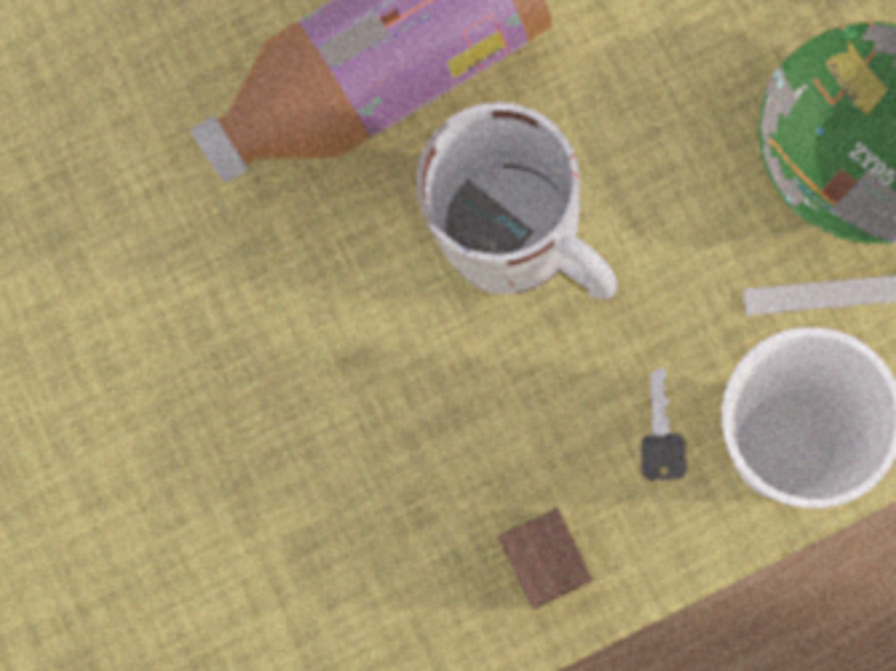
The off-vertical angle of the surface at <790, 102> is 43 degrees.
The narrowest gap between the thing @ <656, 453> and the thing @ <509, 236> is 1.9 inches.
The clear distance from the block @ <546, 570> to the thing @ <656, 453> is 1.7 inches.
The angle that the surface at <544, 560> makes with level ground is 0 degrees.
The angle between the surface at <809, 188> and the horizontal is 42 degrees.
